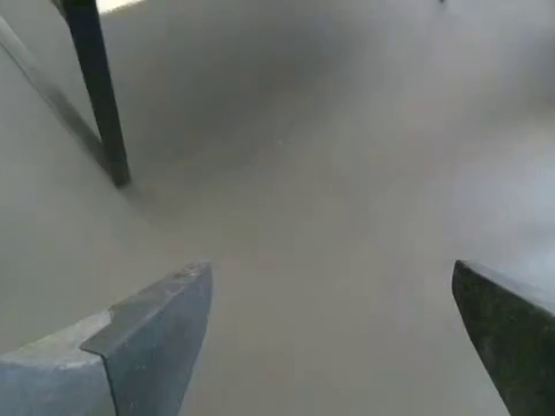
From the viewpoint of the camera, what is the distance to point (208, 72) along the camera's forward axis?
293 millimetres

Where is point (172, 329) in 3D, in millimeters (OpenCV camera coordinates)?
(-22, 26, 82)

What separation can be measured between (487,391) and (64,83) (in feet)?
1.223

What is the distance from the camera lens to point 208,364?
226mm

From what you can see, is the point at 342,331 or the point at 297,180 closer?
the point at 342,331

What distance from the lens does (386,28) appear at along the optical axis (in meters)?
0.361

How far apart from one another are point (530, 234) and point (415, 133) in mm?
140

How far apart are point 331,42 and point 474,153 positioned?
0.168 metres

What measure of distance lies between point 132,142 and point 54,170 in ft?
0.162

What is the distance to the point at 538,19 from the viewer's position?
437 millimetres

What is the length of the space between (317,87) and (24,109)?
0.691ft

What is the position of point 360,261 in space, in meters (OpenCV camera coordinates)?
(0.061, 0.040, 0.274)

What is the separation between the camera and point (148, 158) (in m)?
0.258

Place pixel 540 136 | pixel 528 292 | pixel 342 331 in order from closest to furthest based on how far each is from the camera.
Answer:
pixel 528 292
pixel 342 331
pixel 540 136

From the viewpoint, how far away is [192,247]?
24.6 cm

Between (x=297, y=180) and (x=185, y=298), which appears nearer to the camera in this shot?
(x=185, y=298)

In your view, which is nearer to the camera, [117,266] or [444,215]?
[117,266]

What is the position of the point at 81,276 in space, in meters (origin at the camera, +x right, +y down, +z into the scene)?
(-0.115, 0.040, 0.225)

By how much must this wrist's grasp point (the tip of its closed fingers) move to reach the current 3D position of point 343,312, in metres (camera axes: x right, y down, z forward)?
(0.030, 0.053, 0.150)

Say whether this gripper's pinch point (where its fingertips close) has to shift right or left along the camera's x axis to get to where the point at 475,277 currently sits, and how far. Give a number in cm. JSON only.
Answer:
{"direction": "right", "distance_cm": 3.3}

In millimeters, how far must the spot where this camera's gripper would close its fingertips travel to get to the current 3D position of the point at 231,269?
148

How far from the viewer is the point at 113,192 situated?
24.5 cm

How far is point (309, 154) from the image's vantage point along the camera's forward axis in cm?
29.2

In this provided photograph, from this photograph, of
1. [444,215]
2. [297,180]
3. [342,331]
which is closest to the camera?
[342,331]

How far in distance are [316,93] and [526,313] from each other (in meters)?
0.269

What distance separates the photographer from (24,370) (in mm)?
45

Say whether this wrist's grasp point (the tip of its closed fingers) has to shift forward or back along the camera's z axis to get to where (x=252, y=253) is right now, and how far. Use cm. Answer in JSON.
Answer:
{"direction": "forward", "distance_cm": 14.7}
